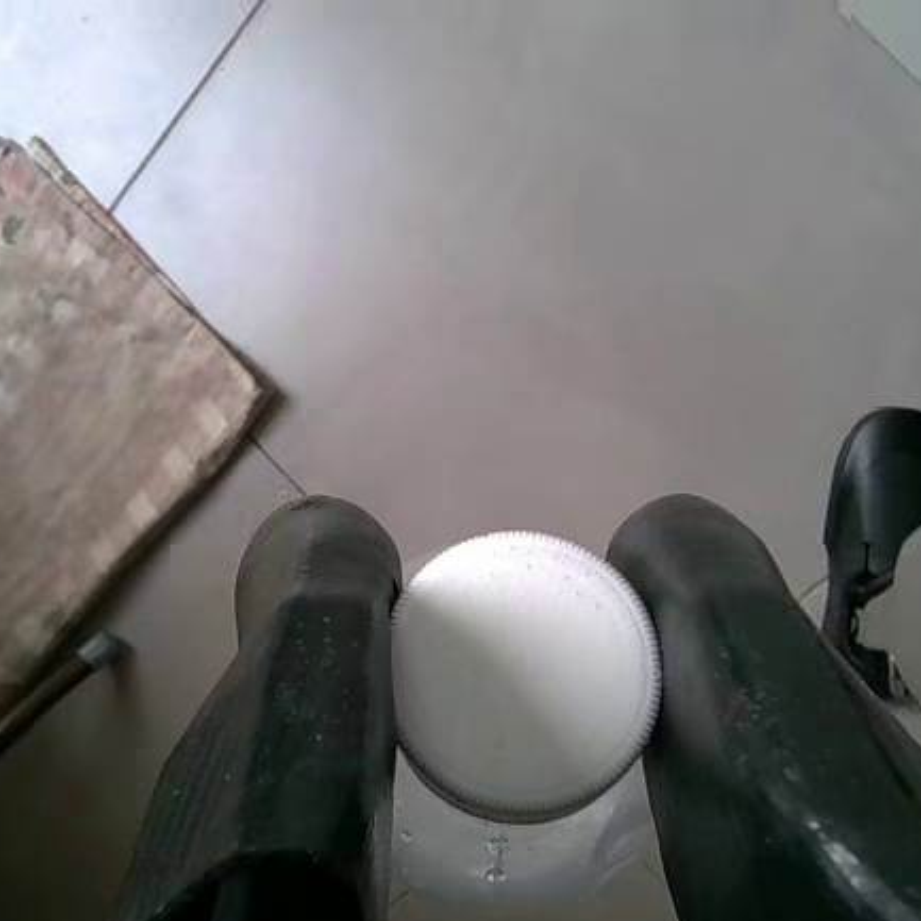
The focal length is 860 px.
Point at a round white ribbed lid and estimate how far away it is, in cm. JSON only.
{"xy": [524, 671], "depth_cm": 8.0}
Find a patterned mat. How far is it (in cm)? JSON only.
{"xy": [15, 405], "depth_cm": 74.3}
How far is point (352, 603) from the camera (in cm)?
7.0
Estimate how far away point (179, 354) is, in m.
0.69
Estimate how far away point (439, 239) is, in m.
0.63
